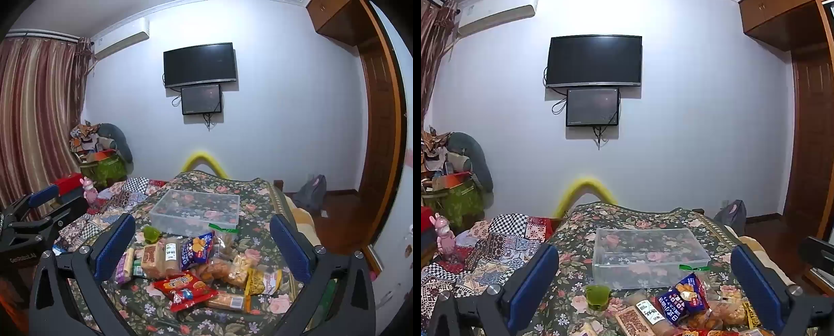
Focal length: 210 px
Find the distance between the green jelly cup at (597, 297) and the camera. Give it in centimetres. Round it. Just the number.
35
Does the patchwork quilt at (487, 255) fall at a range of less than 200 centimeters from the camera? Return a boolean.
True
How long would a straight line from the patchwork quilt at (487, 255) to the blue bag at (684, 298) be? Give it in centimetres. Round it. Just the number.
87
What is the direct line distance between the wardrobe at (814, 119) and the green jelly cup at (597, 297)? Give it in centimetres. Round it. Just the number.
231
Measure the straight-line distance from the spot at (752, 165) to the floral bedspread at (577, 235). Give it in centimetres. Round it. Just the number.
183
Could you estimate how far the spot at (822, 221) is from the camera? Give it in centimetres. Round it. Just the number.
84
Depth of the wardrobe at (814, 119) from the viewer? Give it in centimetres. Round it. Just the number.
140
